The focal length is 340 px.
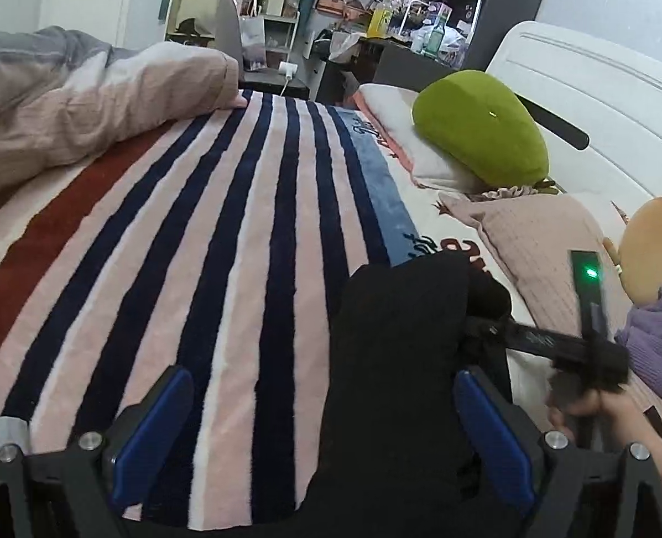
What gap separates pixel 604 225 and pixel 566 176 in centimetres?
31.6

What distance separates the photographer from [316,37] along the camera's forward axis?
224.5cm

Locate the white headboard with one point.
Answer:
(630, 105)

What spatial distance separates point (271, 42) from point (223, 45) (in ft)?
3.466

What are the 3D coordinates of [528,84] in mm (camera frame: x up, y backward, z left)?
(664, -930, -712)

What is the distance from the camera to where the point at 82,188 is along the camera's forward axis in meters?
0.392

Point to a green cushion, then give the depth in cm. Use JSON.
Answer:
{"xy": [480, 128], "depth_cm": 65.4}

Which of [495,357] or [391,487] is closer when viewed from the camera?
[391,487]

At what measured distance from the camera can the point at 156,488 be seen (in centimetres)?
17.7

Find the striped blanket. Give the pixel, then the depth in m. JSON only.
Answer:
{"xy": [193, 244], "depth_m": 0.387}

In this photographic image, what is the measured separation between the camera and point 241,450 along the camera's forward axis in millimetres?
224

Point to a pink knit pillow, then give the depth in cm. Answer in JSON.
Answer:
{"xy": [536, 238], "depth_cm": 52.1}

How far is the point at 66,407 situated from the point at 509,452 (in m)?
0.290

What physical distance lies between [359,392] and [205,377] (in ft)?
0.436

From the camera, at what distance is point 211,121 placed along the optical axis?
0.705 meters

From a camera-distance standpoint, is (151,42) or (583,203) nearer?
(583,203)

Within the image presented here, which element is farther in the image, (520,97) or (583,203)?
(520,97)

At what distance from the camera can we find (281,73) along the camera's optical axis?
5.203 ft

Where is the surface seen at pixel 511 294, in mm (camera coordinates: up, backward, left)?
(-40, -495, -294)

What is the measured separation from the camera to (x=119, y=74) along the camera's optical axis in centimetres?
47.5

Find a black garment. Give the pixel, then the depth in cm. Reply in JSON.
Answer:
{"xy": [392, 398], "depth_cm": 27.4}

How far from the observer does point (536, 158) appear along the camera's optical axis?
624mm
